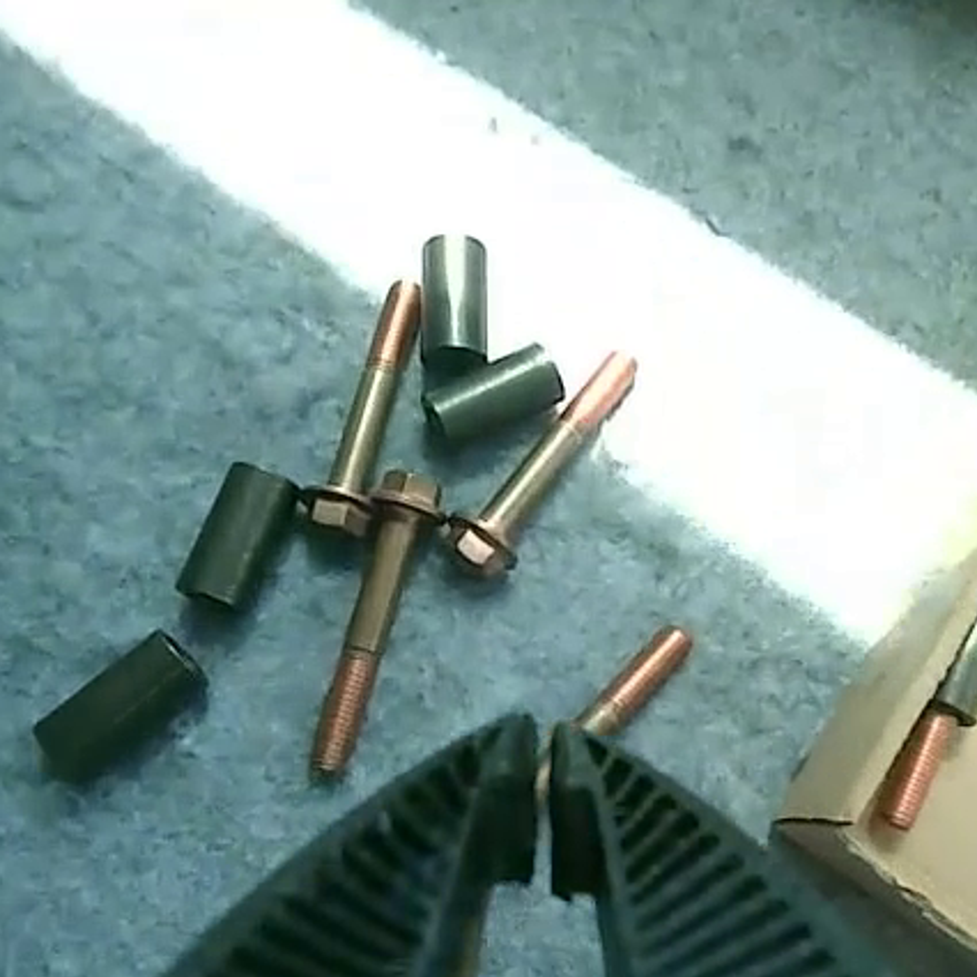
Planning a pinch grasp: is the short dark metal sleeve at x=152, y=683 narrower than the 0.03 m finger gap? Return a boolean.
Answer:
true
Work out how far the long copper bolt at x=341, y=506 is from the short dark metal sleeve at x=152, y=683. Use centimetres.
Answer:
5.7
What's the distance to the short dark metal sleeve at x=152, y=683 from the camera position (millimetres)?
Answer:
232
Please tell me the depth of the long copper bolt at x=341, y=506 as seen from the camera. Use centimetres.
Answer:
24.9
